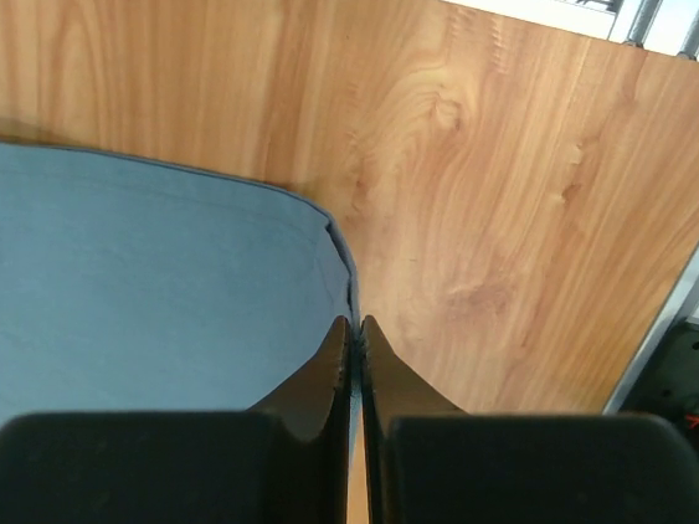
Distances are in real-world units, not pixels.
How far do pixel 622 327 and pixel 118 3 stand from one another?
0.348 meters

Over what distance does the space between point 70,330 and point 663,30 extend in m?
0.408

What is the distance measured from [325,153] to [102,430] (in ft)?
0.819

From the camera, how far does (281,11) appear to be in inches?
9.59

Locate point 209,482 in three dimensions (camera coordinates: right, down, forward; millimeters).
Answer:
(-9, 15, 32)

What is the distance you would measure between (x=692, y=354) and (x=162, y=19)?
1.223 feet

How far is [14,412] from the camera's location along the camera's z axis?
0.378 meters

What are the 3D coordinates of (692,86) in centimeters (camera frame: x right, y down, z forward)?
(17.7, -9.1, 24.2)

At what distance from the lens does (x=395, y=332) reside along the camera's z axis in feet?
1.050

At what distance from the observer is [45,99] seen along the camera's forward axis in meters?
0.272

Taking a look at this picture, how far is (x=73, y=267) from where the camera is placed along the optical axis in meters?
0.312

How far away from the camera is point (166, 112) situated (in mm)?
270

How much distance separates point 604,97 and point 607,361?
0.570 feet

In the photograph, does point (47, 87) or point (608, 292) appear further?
point (608, 292)

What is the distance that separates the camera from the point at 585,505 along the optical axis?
0.099 ft

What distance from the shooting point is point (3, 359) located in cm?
35.3

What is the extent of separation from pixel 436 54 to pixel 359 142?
0.198ft

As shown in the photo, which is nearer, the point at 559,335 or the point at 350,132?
the point at 350,132

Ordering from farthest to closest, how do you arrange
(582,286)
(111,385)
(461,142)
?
1. (111,385)
2. (582,286)
3. (461,142)

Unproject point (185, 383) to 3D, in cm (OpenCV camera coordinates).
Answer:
(-11.7, 8.7, 34.5)

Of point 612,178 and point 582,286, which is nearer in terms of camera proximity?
point 612,178

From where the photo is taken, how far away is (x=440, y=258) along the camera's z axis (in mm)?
295

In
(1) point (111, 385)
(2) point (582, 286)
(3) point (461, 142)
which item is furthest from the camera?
(1) point (111, 385)
